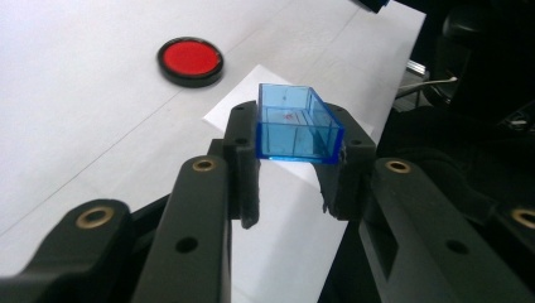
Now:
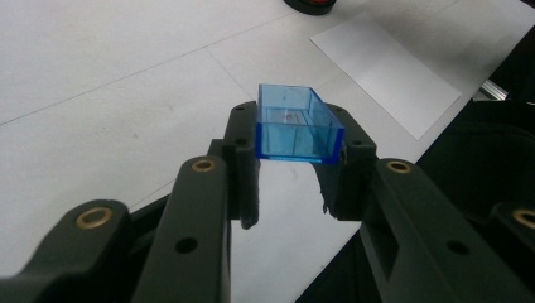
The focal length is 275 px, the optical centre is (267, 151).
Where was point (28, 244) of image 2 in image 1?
out of view
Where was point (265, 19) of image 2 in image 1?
[149, 113]
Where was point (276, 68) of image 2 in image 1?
[172, 173]
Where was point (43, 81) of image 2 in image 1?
out of view
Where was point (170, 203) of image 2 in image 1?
on the gripper
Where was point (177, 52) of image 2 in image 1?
[41, 199]
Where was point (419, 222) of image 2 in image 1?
on the gripper
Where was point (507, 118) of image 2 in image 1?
[425, 128]
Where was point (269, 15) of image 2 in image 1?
[153, 106]
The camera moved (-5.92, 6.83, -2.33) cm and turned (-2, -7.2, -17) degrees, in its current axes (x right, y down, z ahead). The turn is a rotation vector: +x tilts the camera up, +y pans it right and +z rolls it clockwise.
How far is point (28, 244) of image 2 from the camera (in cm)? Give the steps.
Same point in image 1: out of view, so can't triangulate
Depth ≈ 14.6 cm
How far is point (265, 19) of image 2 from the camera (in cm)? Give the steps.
Same point in image 1: (149, 113)
Lens distortion: small
Without the rotation = (149, 113) rotated by (2, 7.2, 17) degrees = (204, 78)
Parallax in x = 204 - 265 = -61 px
Pixels from centre = 204 - 267 = -63 px
Depth = (focal length * move right - pixels from centre * move ahead) / parallax = (275 * (-5.92) - (-63) * (-2.33)) / (-61) = (-1628 - 146.79) / (-61) = -1774.79 / (-61) = 29.1 cm
